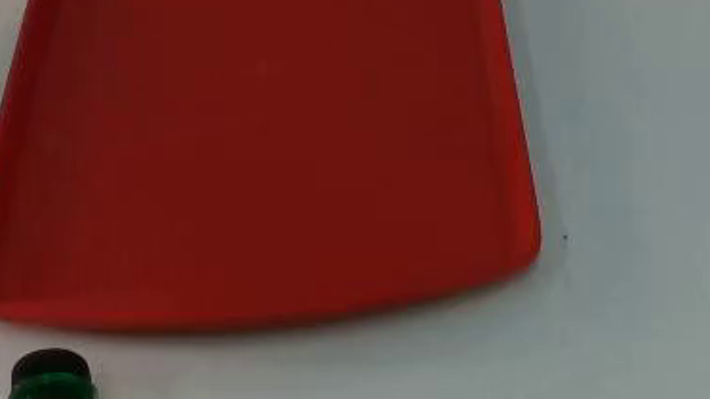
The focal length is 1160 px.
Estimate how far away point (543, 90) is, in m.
0.603
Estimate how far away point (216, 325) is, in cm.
48.6
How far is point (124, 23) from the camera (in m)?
0.649
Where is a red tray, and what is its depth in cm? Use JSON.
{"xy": [259, 128], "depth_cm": 58.8}
